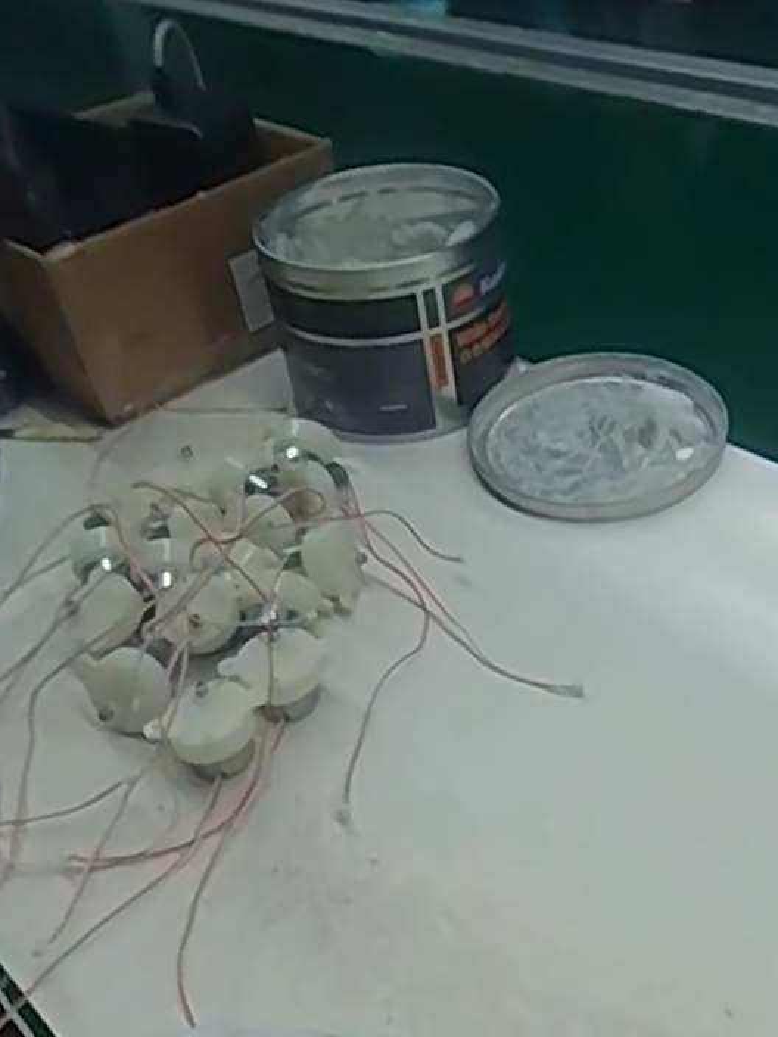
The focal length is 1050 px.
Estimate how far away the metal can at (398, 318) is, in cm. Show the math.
Endpoints: (382, 164), (382, 440)
Real span ≈ 15.6 cm
Span in pixels = 440 - 164 = 276 px
Depth = focal length × real span / span in pixels = 1050 × 15.6 / 276 = 59.3 cm
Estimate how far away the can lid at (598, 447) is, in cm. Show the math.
Endpoints: (467, 437), (728, 437)
Real span ≈ 13.7 cm
Span in pixels = 728 - 467 = 261 px
Depth = focal length × real span / span in pixels = 1050 × 13.7 / 261 = 55.1 cm
